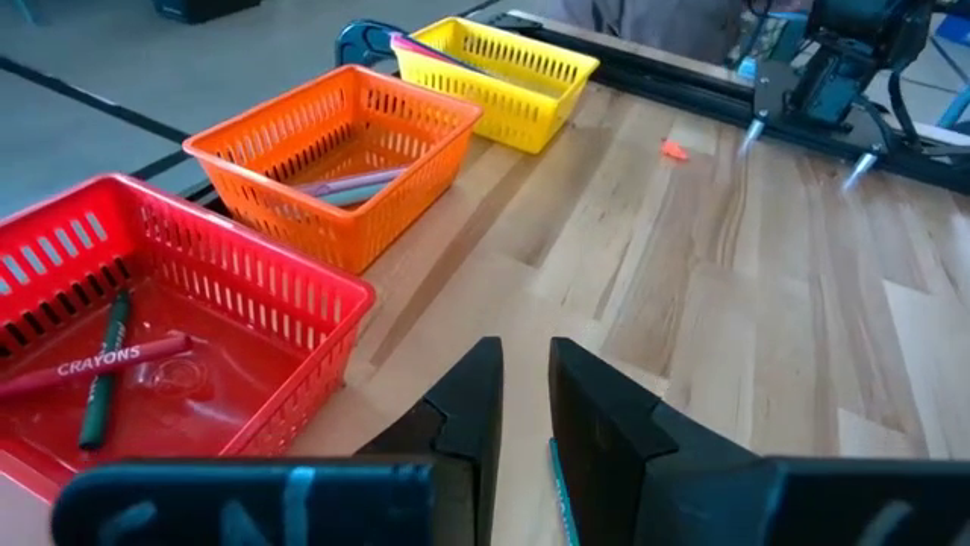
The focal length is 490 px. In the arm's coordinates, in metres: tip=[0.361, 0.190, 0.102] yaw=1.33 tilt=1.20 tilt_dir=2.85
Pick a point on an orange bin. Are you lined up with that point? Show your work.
Orange bin: pixel (341, 152)
Spot straight below the gripper: below the picture
Gap right in the picture ≈ -0.108 m
Gap up in the picture ≈ 0.265 m
Picture right, in the arm's axes = (cos(yaw), sin(yaw)) = (cos(1.33), sin(1.33)) = (0.238, 0.971)
Picture up, in the arm's axes = (-sin(yaw), cos(yaw)) = (-0.971, 0.238)
Move = gap right × picture right + gap up × picture up = -0.108 × (0.238, 0.971) + 0.265 × (-0.971, 0.238) = (-0.283, -0.042) m
Target = tip + move = (0.361, 0.190) + (-0.283, -0.042) = (0.078, 0.148) m
Distance to move = √((-0.283)² + (-0.042)²) = 0.286 m
Lined up (within 0.02 m)? 0.286 ≥ 0.02, so no
